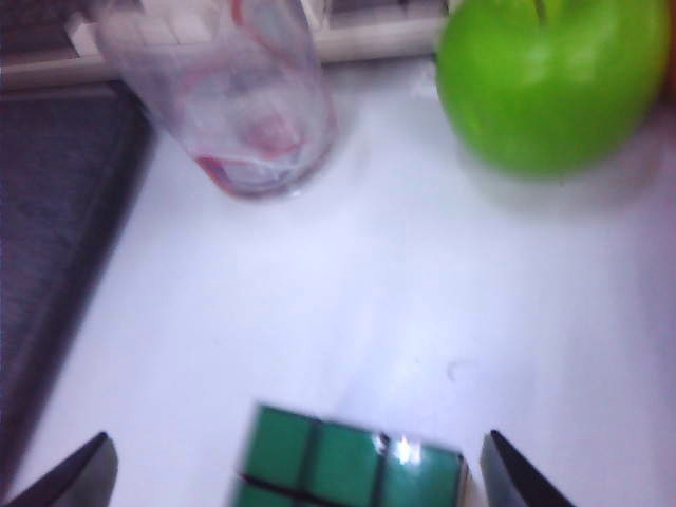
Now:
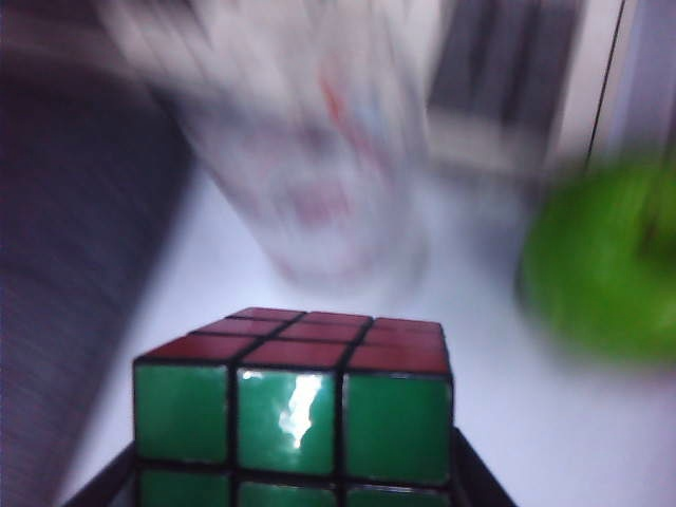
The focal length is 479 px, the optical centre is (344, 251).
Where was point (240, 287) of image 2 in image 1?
[207, 211]
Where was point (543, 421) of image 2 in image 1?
[528, 260]
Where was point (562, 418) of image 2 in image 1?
[549, 253]
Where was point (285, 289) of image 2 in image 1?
[249, 203]
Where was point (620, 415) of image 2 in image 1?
[616, 236]
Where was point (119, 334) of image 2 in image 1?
[99, 271]
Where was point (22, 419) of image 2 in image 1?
[4, 346]
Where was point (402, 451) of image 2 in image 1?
out of view
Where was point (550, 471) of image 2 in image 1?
[545, 307]
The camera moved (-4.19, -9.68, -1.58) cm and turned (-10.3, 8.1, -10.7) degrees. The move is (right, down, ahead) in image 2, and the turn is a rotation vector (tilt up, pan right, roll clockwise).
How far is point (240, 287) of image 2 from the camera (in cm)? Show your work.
In image 1: (207, 211)
Lens distortion: small
With the camera's turn undone = (207, 211) rotated by (10.3, -8.1, 10.7) degrees = (143, 84)
Parallax in y = 84 − 287 = -203 px
Pixels from centre = 84 − 251 = -167 px
Depth = (focal length × move down − pixels from centre × move ahead) ÷ parallax = (479 × (-9.68) − (-167) × (-1.58)) ÷ (-203) = (-4636.72 − 263.86) ÷ (-203) = -4900.58 ÷ (-203) = 24.1 cm
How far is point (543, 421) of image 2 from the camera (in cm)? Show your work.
In image 1: (528, 260)
Lens distortion: small
With the camera's turn undone = (528, 260) rotated by (10.3, -8.1, 10.7) degrees = (458, 202)
Parallax in y = 202 − 421 = -219 px
Pixels from centre = 202 − 251 = -49 px
Depth = (focal length × move down − pixels from centre × move ahead) ÷ parallax = (479 × (-9.68) − (-49) × (-1.58)) ÷ (-219) = (-4636.72 − 77.42) ÷ (-219) = -4714.14 ÷ (-219) = 21.5 cm
